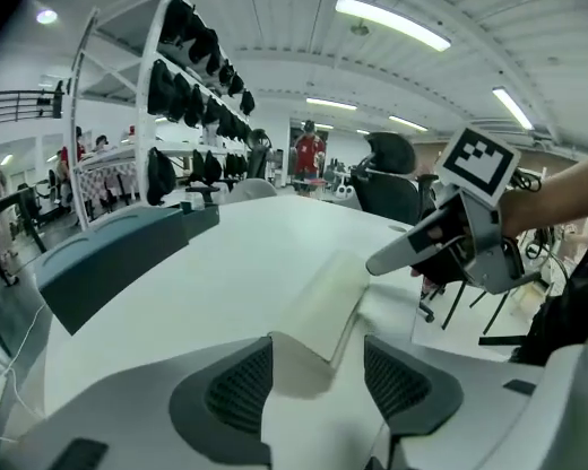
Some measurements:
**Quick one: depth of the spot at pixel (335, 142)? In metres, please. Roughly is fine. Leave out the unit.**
4.8

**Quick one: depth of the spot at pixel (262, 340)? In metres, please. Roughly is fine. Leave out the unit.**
0.1

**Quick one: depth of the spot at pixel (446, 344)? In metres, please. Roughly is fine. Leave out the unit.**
0.7

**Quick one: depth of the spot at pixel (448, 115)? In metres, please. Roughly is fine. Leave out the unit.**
2.6

